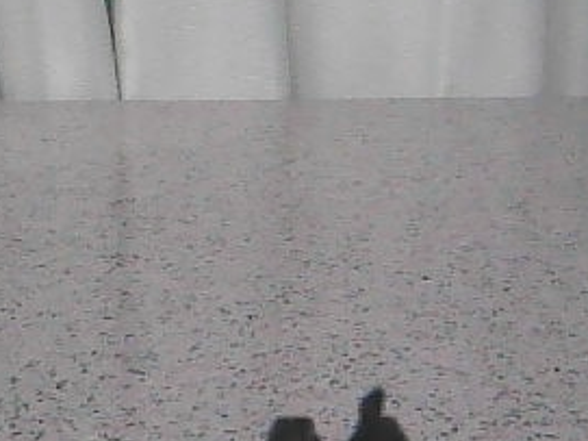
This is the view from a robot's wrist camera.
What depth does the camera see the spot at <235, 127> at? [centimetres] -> 61.1 cm.
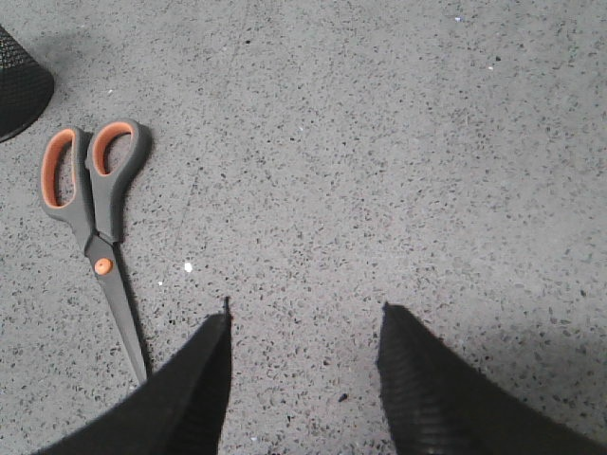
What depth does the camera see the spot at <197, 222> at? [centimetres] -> 28.2 cm.
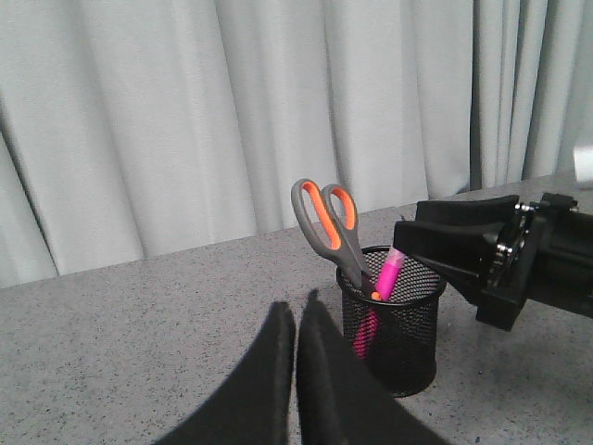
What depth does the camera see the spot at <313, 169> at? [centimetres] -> 66.1 cm.
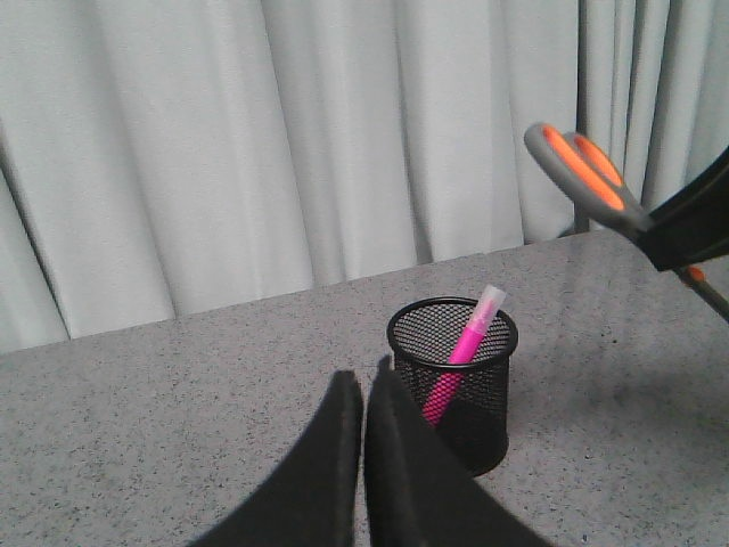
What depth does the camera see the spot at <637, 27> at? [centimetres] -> 69.8 cm.
